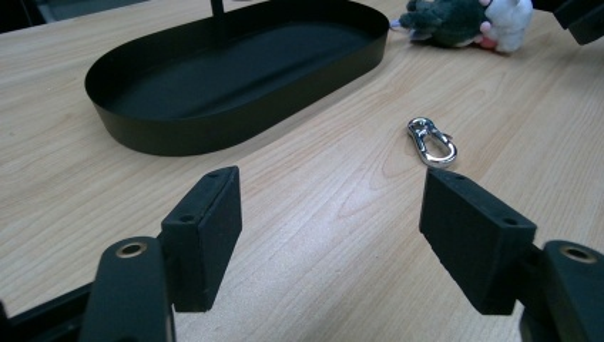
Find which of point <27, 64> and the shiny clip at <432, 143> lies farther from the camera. point <27, 64>
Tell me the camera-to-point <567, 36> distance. 370 mm
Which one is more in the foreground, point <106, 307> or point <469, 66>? point <106, 307>
